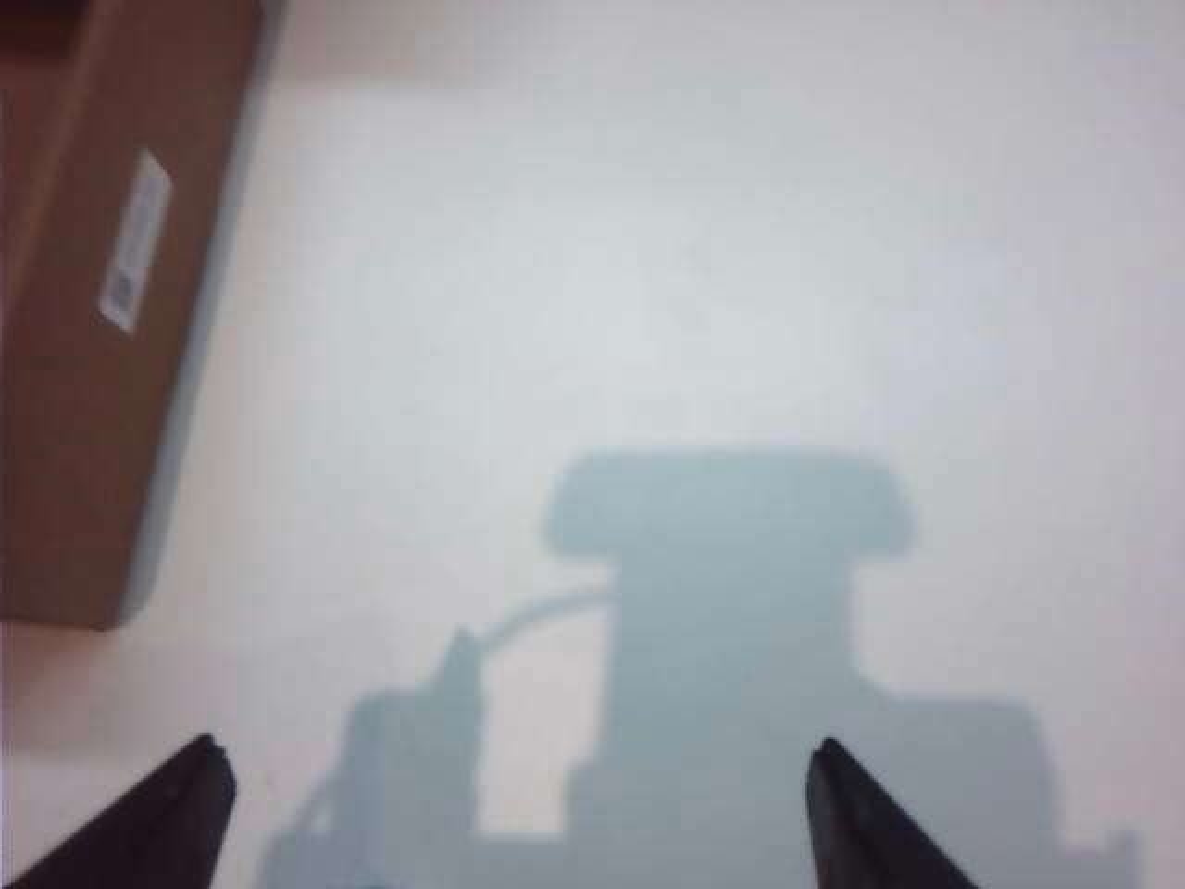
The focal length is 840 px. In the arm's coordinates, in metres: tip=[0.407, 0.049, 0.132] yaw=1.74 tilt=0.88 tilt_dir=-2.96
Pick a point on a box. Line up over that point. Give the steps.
Box: at (121, 91)
Going straight down, the gripper lands at: (575, 749)
Offset right in the picture ≈ -0.102 m
Offset up in the picture ≈ 0.138 m
Picture right, in the arm's axes = (cos(yaw), sin(yaw)) = (cos(1.74), sin(1.74)) = (-0.168, 0.986)
Picture up, in the arm's axes = (-sin(yaw), cos(yaw)) = (-0.986, -0.168)
Move = offset right · picture right + offset up · picture up = -0.102 · (-0.168, 0.986) + 0.138 · (-0.986, -0.168) = (-0.119, -0.124) m
Target = tip + move = (0.407, 0.049) + (-0.119, -0.124) = (0.288, -0.075) m
Distance to move = √((-0.119)² + (-0.124)²) = 0.172 m
Lined up to begin with (within 0.02 m)? 0.172 ≥ 0.02, so no
